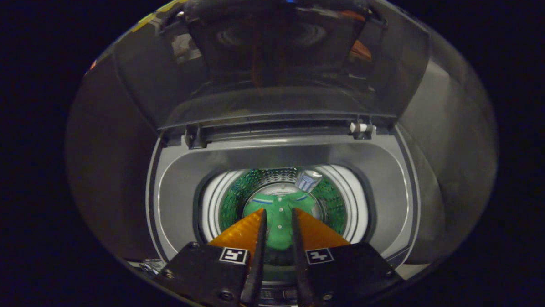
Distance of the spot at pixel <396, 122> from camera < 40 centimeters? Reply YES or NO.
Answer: YES.
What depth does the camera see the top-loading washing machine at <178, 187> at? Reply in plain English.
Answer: Looks like 17.3 centimeters.
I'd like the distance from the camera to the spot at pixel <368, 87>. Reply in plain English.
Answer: The depth is 12.0 centimeters.
